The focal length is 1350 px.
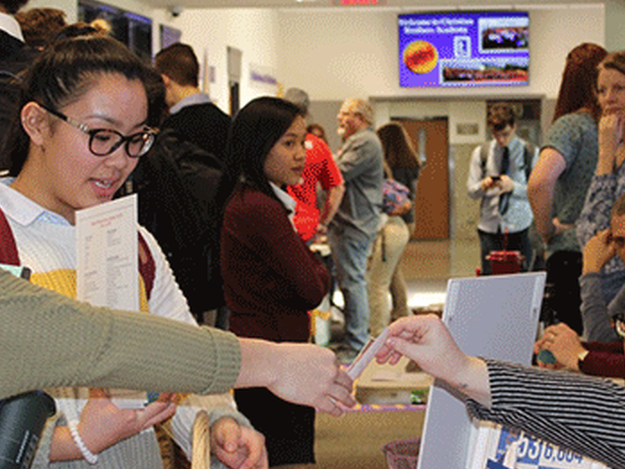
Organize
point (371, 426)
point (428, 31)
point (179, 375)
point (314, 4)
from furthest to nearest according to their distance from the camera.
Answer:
point (428, 31) → point (314, 4) → point (371, 426) → point (179, 375)

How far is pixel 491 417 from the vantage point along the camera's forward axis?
2.12 metres

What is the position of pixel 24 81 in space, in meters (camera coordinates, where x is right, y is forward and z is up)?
(-0.52, 2.43, 0.28)

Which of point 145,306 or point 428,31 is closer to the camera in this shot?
point 145,306

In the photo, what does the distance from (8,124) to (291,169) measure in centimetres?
182

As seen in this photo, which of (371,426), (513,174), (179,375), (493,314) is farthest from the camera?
(513,174)

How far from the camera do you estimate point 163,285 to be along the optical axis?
8.18 ft

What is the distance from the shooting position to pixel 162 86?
277 cm

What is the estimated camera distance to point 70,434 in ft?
6.97

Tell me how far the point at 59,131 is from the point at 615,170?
353cm

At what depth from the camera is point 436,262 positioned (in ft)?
57.3

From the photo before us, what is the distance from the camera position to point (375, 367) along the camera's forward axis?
4.45 metres

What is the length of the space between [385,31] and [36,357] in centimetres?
1818

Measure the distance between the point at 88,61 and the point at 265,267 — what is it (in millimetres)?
2165

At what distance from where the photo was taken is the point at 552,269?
608 cm

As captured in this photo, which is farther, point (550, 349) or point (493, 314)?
point (550, 349)

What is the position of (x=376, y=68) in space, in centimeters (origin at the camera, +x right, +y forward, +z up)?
(94, 1956, 241)

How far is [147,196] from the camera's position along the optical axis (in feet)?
13.0

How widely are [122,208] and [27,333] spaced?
1.67 feet

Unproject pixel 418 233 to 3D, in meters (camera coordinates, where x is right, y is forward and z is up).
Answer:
(1.68, 21.39, 0.01)

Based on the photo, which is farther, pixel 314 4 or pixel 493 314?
pixel 314 4

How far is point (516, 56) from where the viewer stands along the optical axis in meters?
18.9

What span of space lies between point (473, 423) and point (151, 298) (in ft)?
2.12
